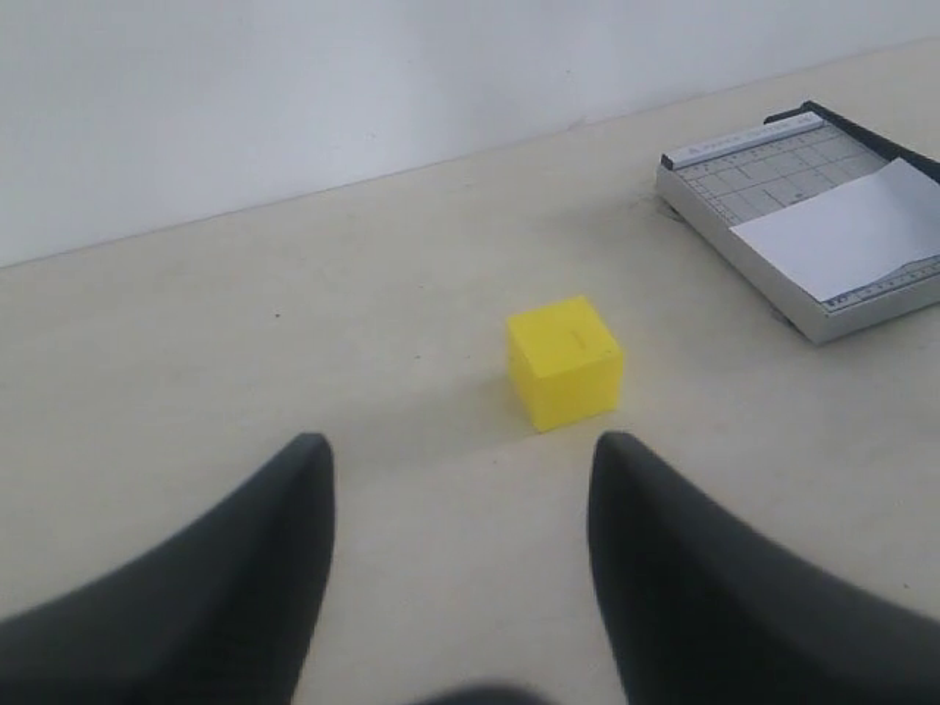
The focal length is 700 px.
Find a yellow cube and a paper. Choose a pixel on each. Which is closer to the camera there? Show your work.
Yellow cube: at (566, 359), depth ~ 46.8 cm
Paper: at (843, 238), depth ~ 56.5 cm
Depths: 46.8 < 56.5
Closer to the camera: yellow cube
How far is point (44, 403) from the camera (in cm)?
55.2
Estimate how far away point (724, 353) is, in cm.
54.0
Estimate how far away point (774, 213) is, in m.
0.591
